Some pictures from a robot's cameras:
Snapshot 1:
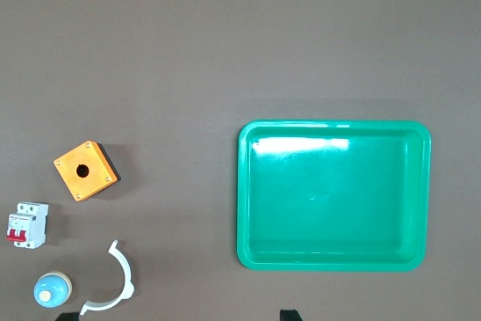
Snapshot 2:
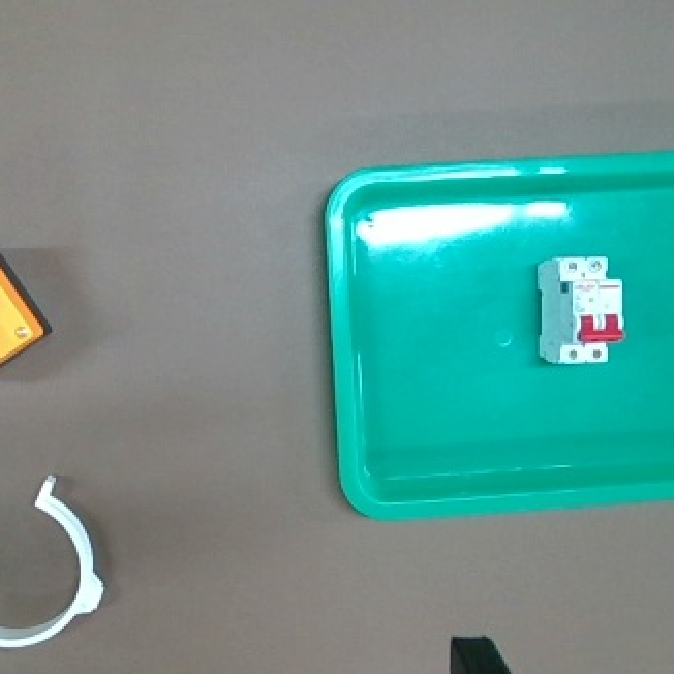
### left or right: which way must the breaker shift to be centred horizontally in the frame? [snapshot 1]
right

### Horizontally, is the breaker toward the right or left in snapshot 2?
right

